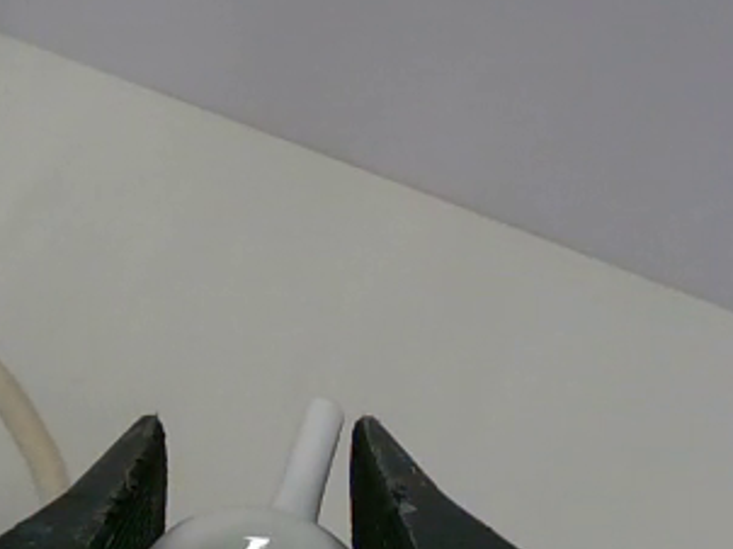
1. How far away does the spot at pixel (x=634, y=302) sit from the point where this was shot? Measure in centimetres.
65.8cm
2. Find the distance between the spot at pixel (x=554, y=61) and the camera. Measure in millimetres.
578mm
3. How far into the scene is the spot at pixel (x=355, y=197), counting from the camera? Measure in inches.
26.1in
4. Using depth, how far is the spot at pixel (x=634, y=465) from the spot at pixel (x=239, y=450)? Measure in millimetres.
234mm
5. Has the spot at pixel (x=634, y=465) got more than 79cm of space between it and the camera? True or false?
False
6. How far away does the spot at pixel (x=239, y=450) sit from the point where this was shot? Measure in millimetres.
519mm
